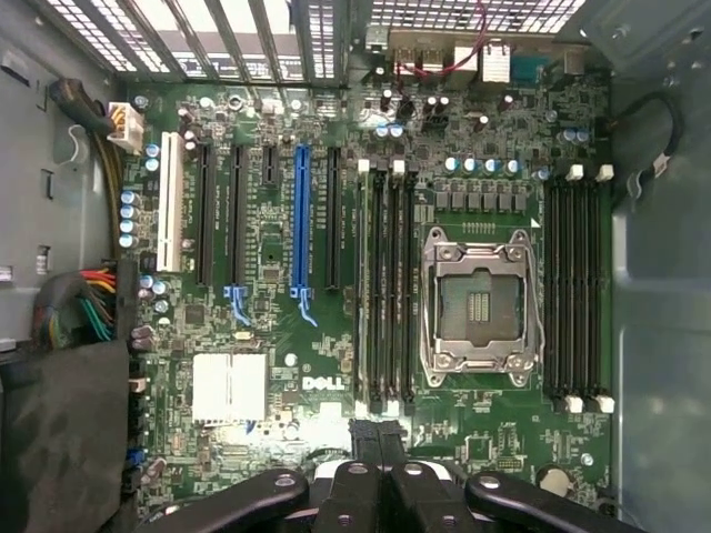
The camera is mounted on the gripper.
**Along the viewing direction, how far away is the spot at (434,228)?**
29.0 centimeters

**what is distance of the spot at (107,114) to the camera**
27.3 centimeters

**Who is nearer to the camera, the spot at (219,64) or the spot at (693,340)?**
the spot at (693,340)

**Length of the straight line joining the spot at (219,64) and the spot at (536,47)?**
19.7 centimeters

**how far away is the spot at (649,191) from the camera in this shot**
26.6 centimeters

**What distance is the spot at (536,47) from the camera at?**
27.2 centimeters

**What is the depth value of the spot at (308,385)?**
28.3 centimeters

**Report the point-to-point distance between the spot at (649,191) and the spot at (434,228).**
13.2 centimeters

